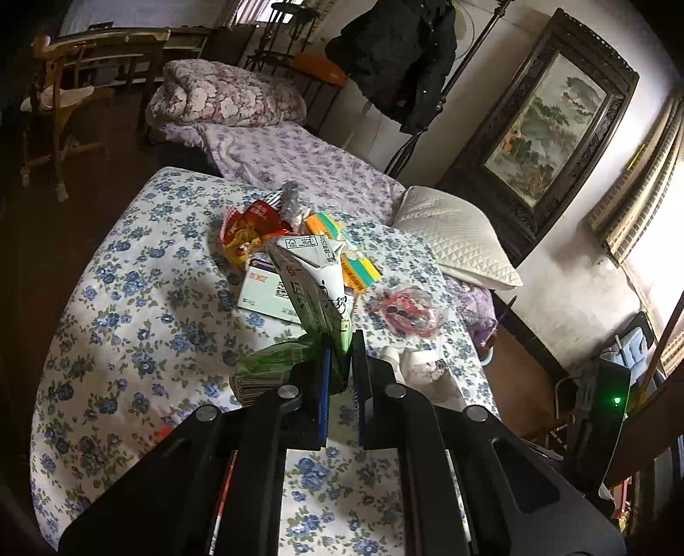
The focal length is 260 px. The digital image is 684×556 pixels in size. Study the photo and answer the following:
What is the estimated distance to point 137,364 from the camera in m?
0.145

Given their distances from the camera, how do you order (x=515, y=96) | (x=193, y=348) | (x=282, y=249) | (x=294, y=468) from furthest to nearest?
(x=515, y=96) → (x=193, y=348) → (x=294, y=468) → (x=282, y=249)

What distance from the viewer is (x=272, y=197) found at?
9.25 inches

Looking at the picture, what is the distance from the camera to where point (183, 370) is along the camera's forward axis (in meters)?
0.163

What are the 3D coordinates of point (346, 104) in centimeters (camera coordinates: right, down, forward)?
(2.5, -111.7, 148.2)

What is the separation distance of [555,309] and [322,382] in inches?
72.41

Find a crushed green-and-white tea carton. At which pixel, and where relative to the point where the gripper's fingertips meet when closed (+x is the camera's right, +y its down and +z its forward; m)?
(316, 291), offset (-0.011, -0.028, -0.020)

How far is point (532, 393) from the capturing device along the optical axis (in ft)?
3.904

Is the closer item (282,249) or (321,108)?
(282,249)

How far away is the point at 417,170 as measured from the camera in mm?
1402

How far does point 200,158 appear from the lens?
0.918 meters

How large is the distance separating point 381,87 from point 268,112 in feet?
1.930

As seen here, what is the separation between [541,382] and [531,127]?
1.571 m

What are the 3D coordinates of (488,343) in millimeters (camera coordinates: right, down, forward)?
(611, 288, 955)

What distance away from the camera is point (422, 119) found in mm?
1048

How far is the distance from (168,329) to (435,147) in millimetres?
1513

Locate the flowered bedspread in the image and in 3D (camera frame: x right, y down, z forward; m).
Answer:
(141, 308), at (-0.171, 0.029, 0.175)

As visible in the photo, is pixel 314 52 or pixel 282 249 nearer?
pixel 282 249

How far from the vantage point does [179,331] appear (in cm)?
18.3
